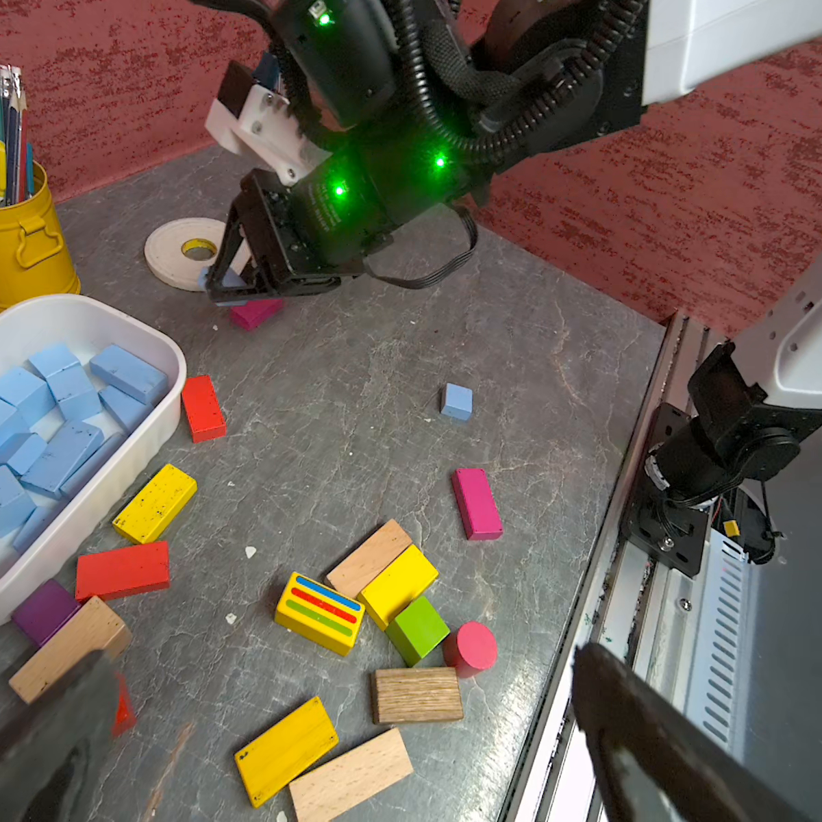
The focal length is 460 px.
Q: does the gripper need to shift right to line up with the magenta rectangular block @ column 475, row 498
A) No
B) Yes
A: B) Yes
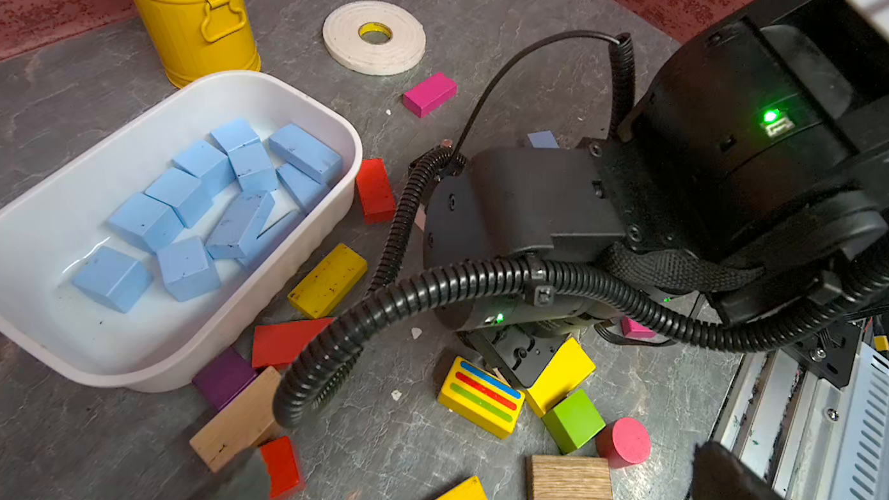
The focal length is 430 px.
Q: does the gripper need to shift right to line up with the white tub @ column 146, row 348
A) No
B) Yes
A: A) No
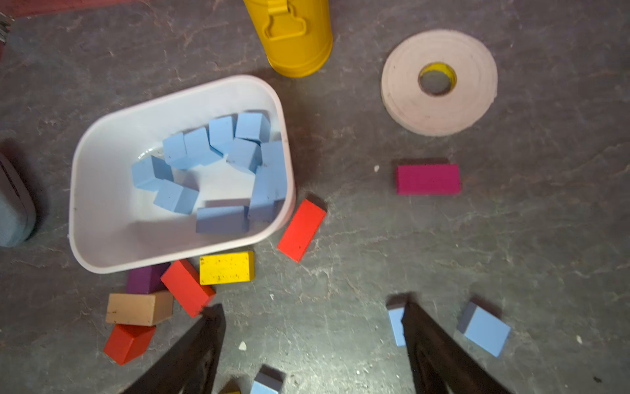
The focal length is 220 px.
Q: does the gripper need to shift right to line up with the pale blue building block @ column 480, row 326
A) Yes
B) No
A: A) Yes
